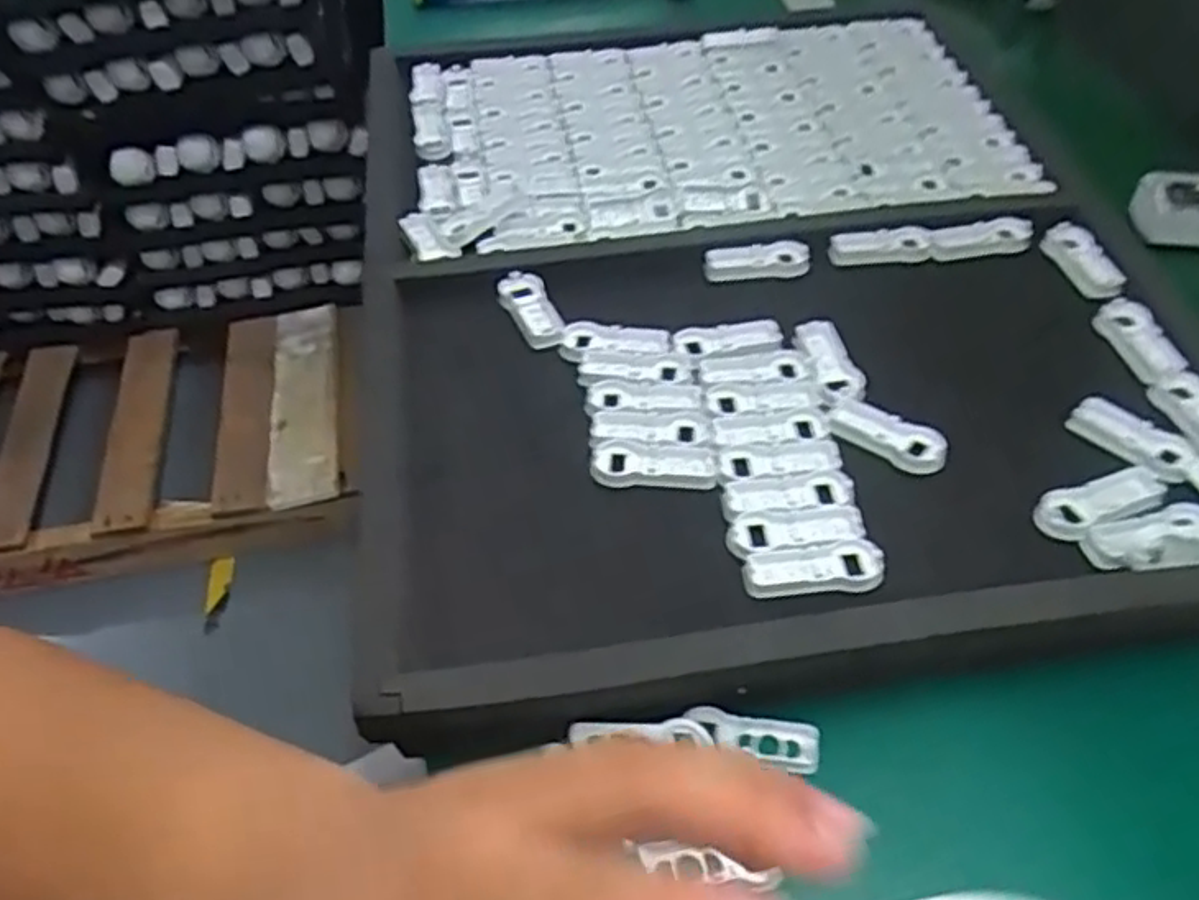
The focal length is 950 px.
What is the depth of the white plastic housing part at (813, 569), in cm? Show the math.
Edge pixels: (743, 581), (885, 564)
True size ≈ 6.1 cm
Size in the image = √((885 - 743)² + (581 - 564)²) = 143 px
Distance from the camera = focal length × true size / size in the image = 950 × 6.1 / 143 = 40.5 cm
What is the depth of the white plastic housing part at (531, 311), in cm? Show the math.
Edge pixels: (509, 274), (556, 348)
True size ≈ 4.8 cm
Size in the image = √((556 - 509)² + (348 - 274)²) = 88 px
Distance from the camera = focal length × true size / size in the image = 950 × 4.8 / 88 = 51.8 cm
